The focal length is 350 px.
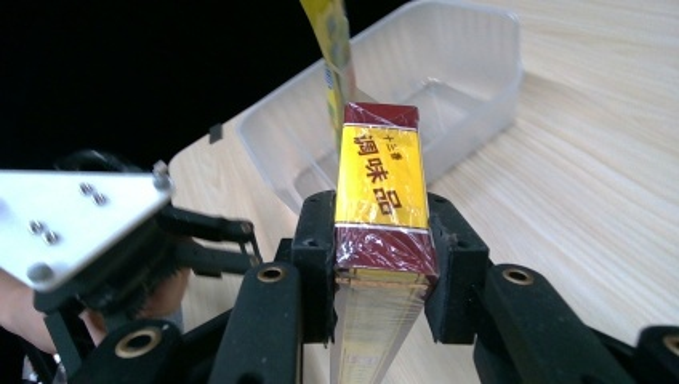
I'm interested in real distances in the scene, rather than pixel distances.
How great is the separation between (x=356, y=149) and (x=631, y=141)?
0.286 metres

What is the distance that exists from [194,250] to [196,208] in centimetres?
24.8

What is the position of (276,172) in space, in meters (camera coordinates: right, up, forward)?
(-0.066, 0.021, 0.367)

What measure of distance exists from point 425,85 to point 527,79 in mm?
106

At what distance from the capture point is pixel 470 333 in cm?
7.6

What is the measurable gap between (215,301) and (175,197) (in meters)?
0.199

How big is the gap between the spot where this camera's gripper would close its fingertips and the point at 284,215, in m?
0.259

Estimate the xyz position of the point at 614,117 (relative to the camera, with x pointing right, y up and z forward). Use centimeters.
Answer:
(22.8, 6.2, 28.7)

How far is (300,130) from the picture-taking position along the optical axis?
37.3 cm

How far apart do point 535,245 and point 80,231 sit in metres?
0.266

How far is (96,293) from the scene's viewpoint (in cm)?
17.5

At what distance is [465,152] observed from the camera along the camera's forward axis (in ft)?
1.019

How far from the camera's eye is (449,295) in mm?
74

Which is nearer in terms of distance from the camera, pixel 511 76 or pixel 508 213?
pixel 508 213

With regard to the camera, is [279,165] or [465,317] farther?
[279,165]

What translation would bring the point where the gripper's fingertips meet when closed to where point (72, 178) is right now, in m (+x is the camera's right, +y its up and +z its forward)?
(-0.122, 0.012, 0.035)

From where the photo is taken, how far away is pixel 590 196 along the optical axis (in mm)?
252

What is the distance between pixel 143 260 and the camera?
7.38 inches

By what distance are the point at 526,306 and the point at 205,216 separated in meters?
0.187

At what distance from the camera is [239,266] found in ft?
0.675

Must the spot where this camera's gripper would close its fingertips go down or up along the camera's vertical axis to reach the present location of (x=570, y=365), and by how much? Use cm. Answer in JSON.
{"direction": "down", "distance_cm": 1.8}

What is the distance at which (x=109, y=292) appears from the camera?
0.176 m

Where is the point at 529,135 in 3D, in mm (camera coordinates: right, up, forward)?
(169, 51, 308)

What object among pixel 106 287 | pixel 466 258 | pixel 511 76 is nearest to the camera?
pixel 466 258

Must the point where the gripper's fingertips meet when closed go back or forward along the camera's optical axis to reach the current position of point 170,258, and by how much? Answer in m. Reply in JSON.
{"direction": "forward", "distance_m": 0.085}

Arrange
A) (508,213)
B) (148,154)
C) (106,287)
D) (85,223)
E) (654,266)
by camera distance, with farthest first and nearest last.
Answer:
1. (148,154)
2. (508,213)
3. (654,266)
4. (106,287)
5. (85,223)
